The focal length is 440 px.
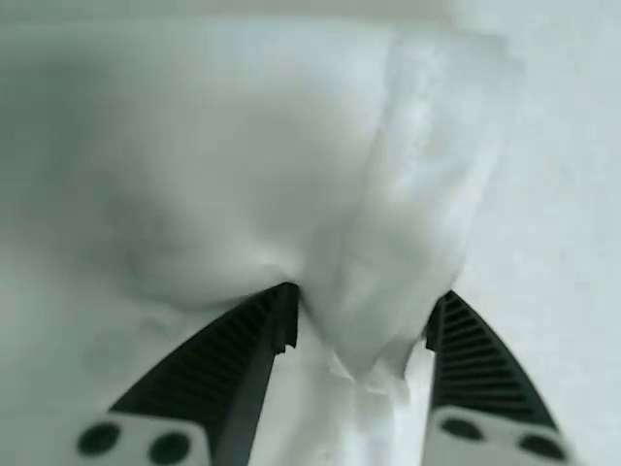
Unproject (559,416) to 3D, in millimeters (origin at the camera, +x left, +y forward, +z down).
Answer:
(-80, 147, 61)

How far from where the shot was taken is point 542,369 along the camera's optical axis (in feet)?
0.443

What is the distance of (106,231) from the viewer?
116 mm

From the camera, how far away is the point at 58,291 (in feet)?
0.422

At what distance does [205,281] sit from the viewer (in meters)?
0.124

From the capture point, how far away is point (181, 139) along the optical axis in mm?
101

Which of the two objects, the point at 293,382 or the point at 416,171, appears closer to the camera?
the point at 416,171

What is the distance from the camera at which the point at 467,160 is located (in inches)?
3.94

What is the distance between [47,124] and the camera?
10.1 cm

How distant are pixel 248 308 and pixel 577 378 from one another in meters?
0.104

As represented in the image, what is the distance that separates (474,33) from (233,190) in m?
0.063

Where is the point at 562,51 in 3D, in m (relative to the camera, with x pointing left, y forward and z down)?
(-0.048, 0.086, -0.036)

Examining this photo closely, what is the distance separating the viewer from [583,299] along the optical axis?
0.119 meters

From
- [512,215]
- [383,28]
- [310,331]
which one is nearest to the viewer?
[383,28]

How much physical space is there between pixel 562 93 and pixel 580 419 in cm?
11.4

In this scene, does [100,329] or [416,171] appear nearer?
[416,171]

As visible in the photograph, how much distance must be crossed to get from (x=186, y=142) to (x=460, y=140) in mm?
62

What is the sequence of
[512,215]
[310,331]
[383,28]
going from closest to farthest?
[383,28], [512,215], [310,331]

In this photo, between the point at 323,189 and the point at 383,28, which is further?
the point at 323,189

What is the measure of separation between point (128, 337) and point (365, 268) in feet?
0.259

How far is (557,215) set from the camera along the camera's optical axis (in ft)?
0.347

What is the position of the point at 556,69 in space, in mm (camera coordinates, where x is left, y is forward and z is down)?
(-47, 88, -33)

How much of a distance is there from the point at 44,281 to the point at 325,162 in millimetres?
89
